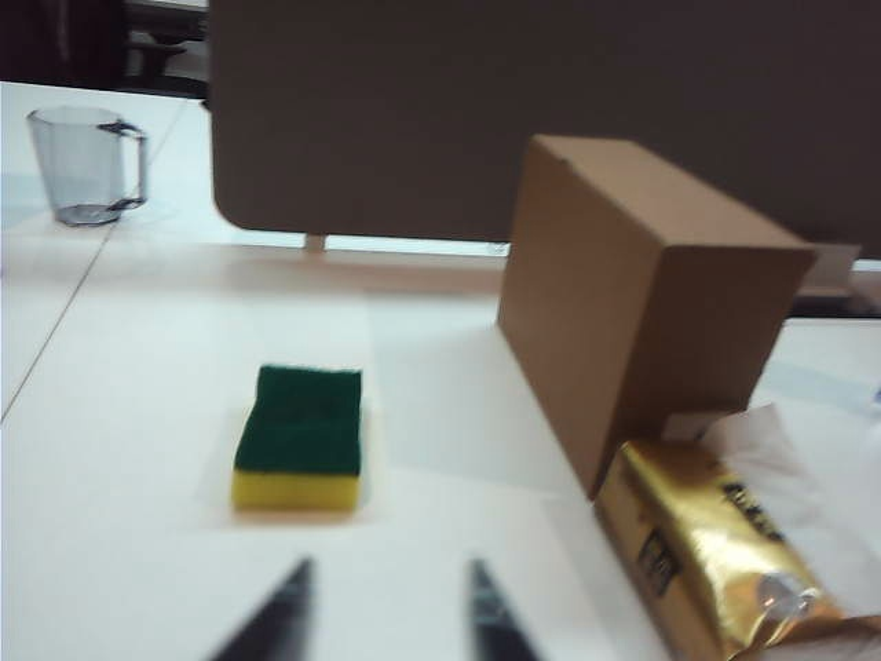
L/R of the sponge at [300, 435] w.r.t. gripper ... left
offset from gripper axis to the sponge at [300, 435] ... 3.3 inches to the left / 6.1 inches down
